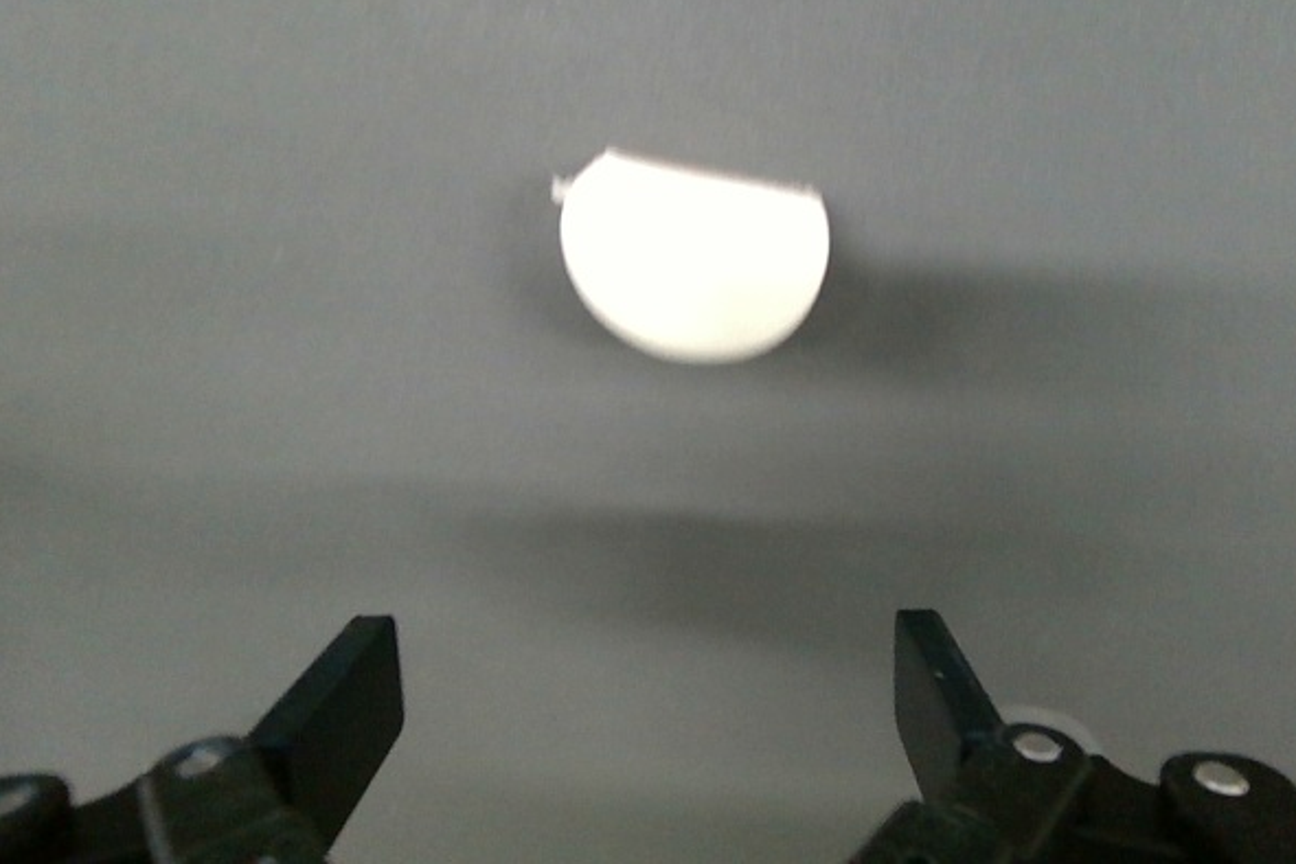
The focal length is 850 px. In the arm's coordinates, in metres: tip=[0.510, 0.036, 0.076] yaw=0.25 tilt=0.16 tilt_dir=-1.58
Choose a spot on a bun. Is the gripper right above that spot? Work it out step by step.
Bun: at (694, 266)
Spot straight below the gripper: (680, 492)
Gap right in the image ≈ 0.007 m
Gap up in the image ≈ 0.071 m
Image right, in the arm's axes = (cos(yaw), sin(yaw)) = (cos(0.25), sin(0.25)) = (0.969, 0.247)
Image up, in the arm's axes = (-sin(yaw), cos(yaw)) = (-0.247, 0.969)
Move = gap right × image right + gap up × image up = 0.007 × (0.969, 0.247) + 0.071 × (-0.247, 0.969) = (-0.011, 0.071) m
Goal = tip + move = (0.510, 0.036) + (-0.011, 0.071) = (0.499, 0.107) m
Length of the move = √((-0.011)² + 0.071²) = 0.072 m
Lined up (within 0.02 m)? 0.072 ≥ 0.02, so no
